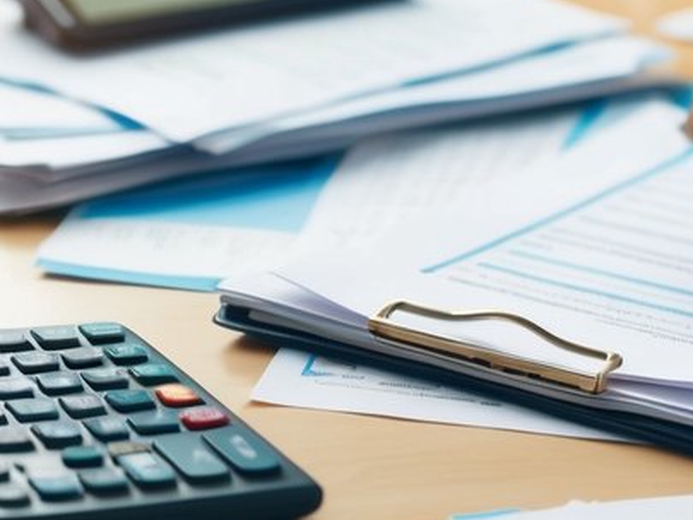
I need to know which is nearer the camera, pixel (28, 517) or pixel (195, 259).
pixel (28, 517)
How far away does the clipboard sit from the point where this was shot? Roughly is fine. Write numbers in words.
ninety centimetres
So how far away from us is the gold clipboard clip in this picture? Roughly is fine. Write numbers in words.
ninety-one centimetres
what is distance of pixel (642, 471) to the camera
Roughly is fine. Write numbers in words.
eighty-seven centimetres
How far is it from the clipboard @ (599, 361) over to the gold clipboard clip @ (497, 356)? Roughly is fine. Write numbers in words.
three centimetres
What's the distance to pixel (536, 409) from the camera position? Roughly is fine. Write numbers in words.
ninety centimetres
How far is pixel (28, 517) from pixel (642, 471)? Roughly is fine. Write numbers in words.
sixteen centimetres
